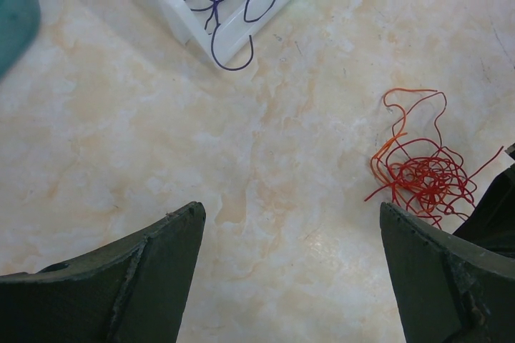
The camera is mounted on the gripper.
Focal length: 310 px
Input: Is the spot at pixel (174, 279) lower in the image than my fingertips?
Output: yep
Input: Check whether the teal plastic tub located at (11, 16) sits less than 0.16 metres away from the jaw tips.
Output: nope
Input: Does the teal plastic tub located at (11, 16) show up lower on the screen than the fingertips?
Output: nope
